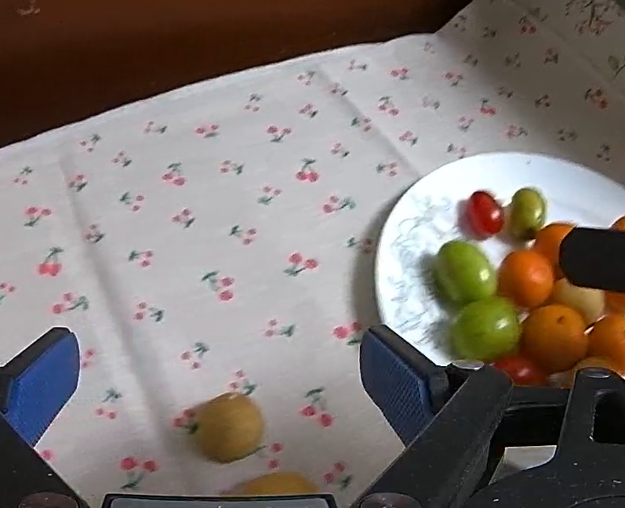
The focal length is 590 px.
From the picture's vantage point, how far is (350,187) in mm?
336

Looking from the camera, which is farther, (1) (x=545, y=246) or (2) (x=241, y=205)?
(2) (x=241, y=205)

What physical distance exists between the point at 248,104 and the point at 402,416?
0.290 meters

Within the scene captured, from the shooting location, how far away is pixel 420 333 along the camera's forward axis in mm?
266

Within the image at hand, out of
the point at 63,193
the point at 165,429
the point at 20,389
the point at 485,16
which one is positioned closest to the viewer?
the point at 20,389

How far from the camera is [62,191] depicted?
12.15 inches

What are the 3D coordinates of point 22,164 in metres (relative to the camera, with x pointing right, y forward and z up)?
(-0.172, 0.316, 0.052)

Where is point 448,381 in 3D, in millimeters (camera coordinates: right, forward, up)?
(26, 108, -24)

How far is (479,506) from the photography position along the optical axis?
65 mm

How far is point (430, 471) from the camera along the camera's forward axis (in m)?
0.073

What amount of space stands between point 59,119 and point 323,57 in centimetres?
20.0

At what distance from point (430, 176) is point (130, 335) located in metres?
0.185

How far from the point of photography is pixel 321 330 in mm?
276

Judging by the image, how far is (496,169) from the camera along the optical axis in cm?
34.1

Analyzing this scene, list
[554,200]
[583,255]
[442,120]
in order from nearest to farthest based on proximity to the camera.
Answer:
1. [583,255]
2. [554,200]
3. [442,120]

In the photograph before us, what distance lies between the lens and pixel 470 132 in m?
0.380

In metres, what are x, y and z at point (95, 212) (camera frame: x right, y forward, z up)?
(-0.118, 0.303, 0.022)

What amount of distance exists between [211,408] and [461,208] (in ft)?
0.587

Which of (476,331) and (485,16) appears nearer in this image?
(476,331)

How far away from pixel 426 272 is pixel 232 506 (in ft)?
0.778

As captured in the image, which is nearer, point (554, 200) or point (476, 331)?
point (476, 331)

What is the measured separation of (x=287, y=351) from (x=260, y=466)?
5.7 centimetres

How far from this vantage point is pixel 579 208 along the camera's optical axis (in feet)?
1.095
